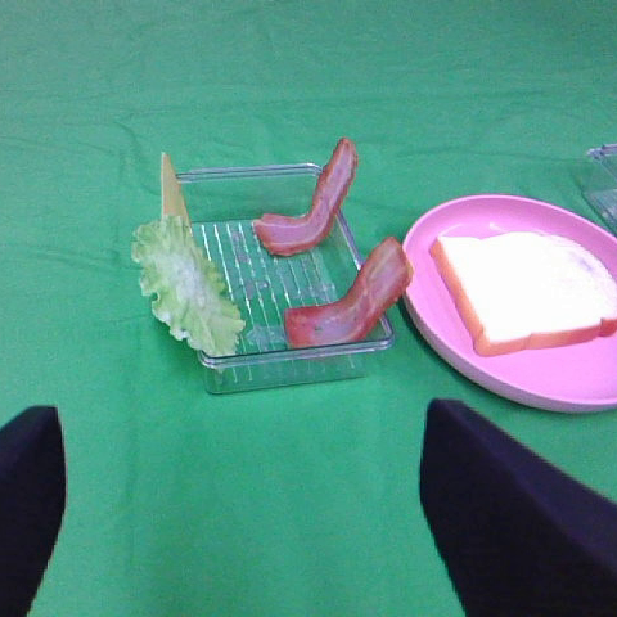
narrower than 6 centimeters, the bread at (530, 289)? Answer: no
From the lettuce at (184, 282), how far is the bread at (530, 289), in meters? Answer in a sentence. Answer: The estimated distance from the bread at (530, 289) to the lettuce at (184, 282) is 0.272 meters.
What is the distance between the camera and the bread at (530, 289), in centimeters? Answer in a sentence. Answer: The bread at (530, 289) has a depth from the camera of 49.5 centimeters.
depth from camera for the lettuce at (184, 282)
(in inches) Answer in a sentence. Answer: The lettuce at (184, 282) is at a depth of 16.7 inches.
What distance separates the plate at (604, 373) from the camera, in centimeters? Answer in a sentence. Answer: Looking through the camera, the plate at (604, 373) is about 47.5 centimeters away.
